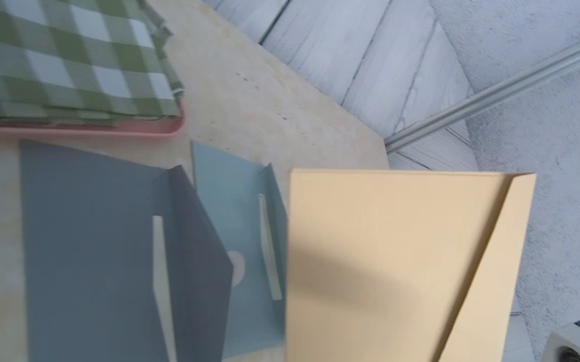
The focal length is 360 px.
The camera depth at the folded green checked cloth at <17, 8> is 33.0cm.
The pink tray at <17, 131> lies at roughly 29.8cm from the camera.
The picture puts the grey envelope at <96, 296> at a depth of 30.6cm.
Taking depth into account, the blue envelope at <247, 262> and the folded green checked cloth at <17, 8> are 27.2cm apart.
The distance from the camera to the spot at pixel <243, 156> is 48.7cm.
